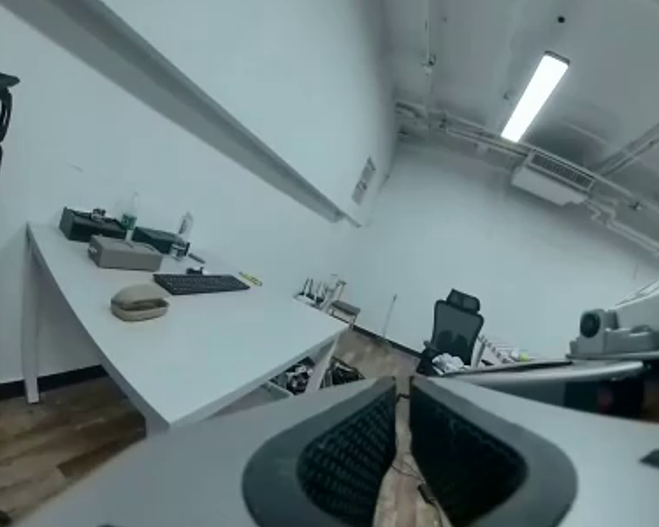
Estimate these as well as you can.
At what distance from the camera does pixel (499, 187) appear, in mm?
3190
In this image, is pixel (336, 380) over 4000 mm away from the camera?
no
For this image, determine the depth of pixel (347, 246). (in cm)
377
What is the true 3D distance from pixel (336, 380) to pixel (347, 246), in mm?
2083
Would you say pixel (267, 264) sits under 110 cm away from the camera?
no
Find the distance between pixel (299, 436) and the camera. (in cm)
7
